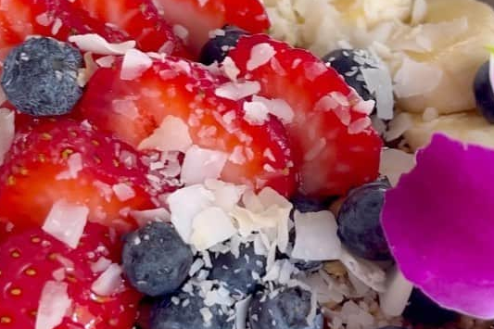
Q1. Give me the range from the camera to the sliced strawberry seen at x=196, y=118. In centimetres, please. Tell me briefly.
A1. 23.7 centimetres.

